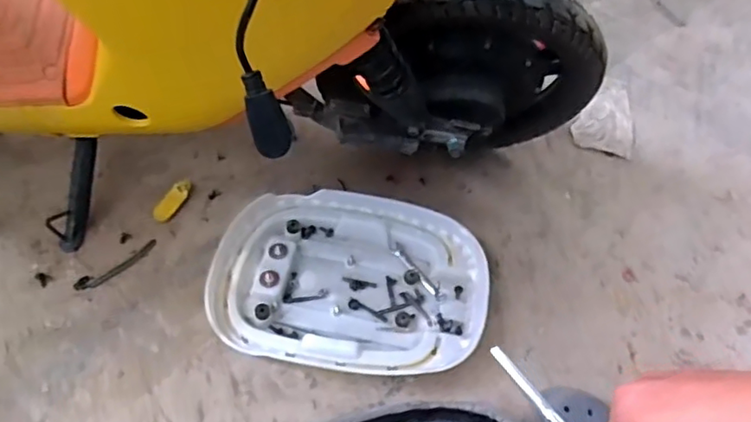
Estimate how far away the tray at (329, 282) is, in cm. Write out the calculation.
Opposite edges: (212, 259), (488, 306)
Actual span ≈ 38.0 cm
Span in the image = √((488 - 212)² + (306 - 259)²) = 280 px
Focal length ≈ 610 px
Distance from the camera = focal length × actual span / span in the image = 610 × 38.0 / 280 = 82.8 cm
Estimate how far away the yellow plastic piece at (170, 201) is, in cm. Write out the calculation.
Opposite edges: (190, 180), (155, 220)
Actual span ≈ 7.9 cm
Span in the image = √((190 - 155)² + (220 - 180)²) = 53 px
Distance from the camera = focal length × actual span / span in the image = 610 × 7.9 / 53 = 90.9 cm
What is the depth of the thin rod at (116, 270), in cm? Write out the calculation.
Opposite edges: (74, 288), (155, 244)
Actual span ≈ 12.9 cm
Span in the image = √((155 - 74)² + (288 - 244)²) = 92 px
Distance from the camera = focal length × actual span / span in the image = 610 × 12.9 / 92 = 85.5 cm
